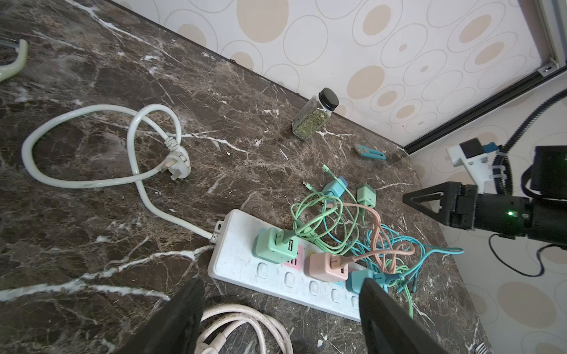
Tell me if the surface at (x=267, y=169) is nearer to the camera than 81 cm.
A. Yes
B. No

A.

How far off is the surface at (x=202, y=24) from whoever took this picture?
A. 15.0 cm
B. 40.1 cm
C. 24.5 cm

B.

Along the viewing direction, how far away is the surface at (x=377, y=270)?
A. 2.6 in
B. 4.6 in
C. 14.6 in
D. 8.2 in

C.

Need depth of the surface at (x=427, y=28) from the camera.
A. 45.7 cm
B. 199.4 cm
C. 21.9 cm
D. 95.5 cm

A.

